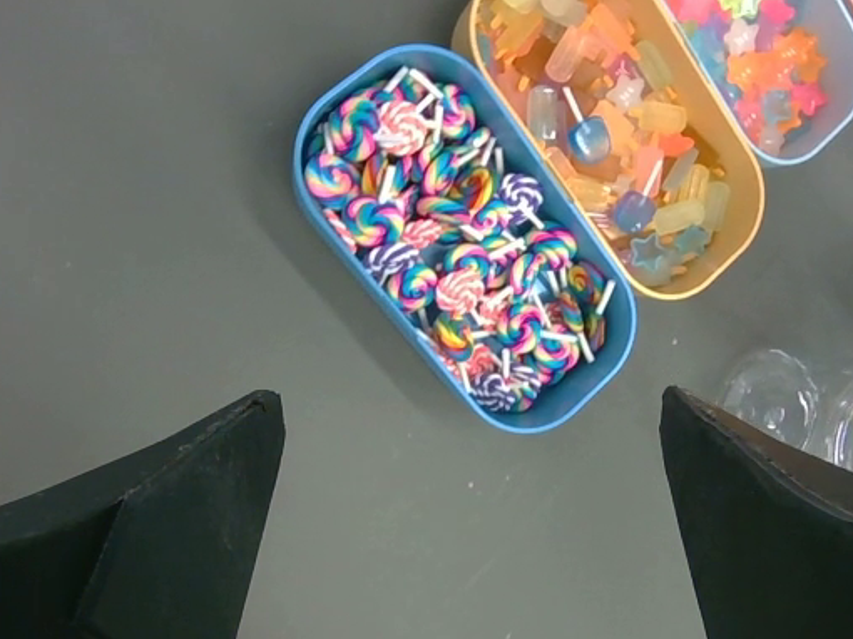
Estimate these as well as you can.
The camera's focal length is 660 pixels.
Input: Is the blue tray seen at (562,400) small enough across to fit a 6.2 inches opening? Answer yes or no.
Output: Yes.
Input: What is the longest measurement of the blue tray seen at (562,400)? A rough figure will do.
Output: About 7 inches.
